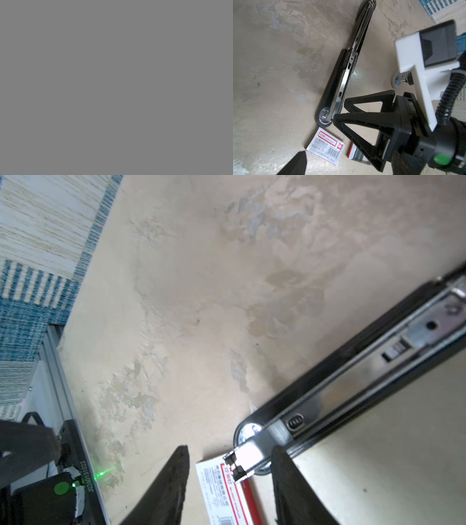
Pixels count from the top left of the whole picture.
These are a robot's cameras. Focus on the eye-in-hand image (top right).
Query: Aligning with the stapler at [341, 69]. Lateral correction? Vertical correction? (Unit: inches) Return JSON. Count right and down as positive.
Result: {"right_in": -0.4, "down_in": -1.1}
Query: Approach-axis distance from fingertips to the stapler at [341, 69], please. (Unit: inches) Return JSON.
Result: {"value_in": 6.3}
